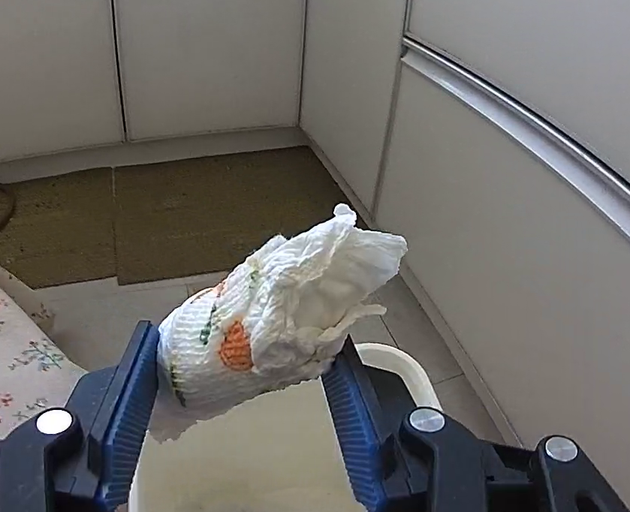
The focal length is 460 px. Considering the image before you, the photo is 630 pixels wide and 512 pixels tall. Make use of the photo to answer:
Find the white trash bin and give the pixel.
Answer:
[415,377]

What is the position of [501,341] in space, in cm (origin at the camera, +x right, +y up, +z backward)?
(22.7, -10.4, -51.9)

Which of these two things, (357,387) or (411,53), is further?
(411,53)

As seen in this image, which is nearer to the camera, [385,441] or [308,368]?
[385,441]

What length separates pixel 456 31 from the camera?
493mm

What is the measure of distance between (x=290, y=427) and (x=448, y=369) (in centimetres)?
36.4

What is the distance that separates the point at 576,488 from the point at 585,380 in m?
0.414

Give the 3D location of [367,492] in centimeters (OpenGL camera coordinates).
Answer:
(1.0, -4.0, -7.2)

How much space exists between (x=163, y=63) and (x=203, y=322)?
0.897 meters

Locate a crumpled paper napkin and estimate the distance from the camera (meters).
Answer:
(280, 317), 0.100 meters

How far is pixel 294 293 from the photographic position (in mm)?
101

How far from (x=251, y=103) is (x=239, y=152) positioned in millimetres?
139

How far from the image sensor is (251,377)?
102 mm

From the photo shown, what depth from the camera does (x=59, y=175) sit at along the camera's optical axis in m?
0.948

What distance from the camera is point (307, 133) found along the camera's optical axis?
103.7 cm

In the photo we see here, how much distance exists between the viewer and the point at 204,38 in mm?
851

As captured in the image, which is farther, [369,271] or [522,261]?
[522,261]

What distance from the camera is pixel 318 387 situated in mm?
374

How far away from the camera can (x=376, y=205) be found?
0.780 m
